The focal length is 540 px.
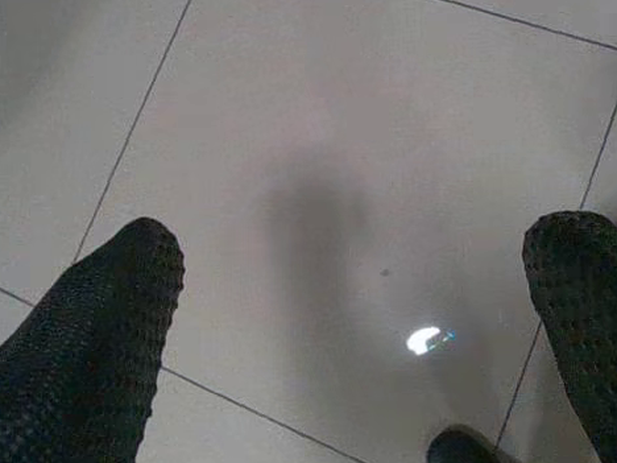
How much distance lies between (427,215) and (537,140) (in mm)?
151

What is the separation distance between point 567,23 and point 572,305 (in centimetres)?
63.9

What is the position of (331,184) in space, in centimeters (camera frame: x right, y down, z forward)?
(2.7, -5.6, 63.3)

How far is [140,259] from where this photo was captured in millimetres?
85

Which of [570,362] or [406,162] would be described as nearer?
[570,362]

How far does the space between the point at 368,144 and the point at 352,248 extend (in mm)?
125

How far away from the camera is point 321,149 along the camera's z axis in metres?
0.640

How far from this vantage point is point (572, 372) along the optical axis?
86 millimetres

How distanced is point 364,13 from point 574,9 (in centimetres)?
24.5

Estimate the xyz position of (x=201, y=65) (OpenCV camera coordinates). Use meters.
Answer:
(-0.138, -0.213, 0.678)

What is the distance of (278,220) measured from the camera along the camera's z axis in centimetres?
63.7

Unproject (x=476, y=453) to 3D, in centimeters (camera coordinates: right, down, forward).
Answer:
(17.6, 23.2, 57.4)

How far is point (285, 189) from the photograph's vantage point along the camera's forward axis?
0.640 meters

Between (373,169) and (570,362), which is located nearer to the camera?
(570,362)

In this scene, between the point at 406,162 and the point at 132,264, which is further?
the point at 406,162

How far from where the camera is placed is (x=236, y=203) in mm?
647

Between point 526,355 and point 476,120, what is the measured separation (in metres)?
0.266

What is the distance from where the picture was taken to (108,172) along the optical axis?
0.683 m

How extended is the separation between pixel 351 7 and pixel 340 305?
36.5cm

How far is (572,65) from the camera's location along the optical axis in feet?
1.986

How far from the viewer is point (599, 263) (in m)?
0.079
